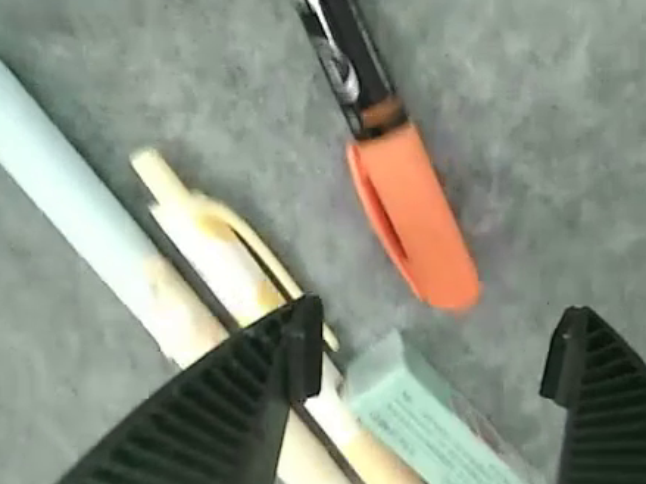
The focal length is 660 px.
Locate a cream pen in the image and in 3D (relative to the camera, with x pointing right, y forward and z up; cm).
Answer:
[236, 284], at (-1.7, 13.5, -0.8)

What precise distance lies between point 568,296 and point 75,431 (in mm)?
118

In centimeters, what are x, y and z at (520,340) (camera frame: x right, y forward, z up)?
(4.5, 14.8, -2.2)

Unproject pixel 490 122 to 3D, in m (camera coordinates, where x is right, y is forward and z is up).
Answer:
(0.033, 0.130, 0.024)

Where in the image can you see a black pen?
[353,94]

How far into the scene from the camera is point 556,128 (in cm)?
12.9

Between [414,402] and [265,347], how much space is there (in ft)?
0.133

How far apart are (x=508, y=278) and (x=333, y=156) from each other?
47mm

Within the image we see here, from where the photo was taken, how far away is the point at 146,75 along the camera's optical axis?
130mm

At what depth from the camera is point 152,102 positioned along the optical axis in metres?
0.132

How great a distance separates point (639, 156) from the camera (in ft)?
0.428

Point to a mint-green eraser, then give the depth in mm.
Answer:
[442, 447], 143 mm

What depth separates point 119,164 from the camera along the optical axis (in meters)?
0.137

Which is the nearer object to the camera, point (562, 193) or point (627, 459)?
point (627, 459)

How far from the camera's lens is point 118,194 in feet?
0.457

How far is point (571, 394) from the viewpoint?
0.102 metres

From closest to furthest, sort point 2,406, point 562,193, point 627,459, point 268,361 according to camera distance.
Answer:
point 627,459 < point 268,361 < point 562,193 < point 2,406

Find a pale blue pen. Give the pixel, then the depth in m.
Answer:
(53, 172), 0.128 m

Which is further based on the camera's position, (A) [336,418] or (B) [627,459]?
(A) [336,418]

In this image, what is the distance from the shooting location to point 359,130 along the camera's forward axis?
0.403 feet

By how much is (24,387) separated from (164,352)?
0.133 feet
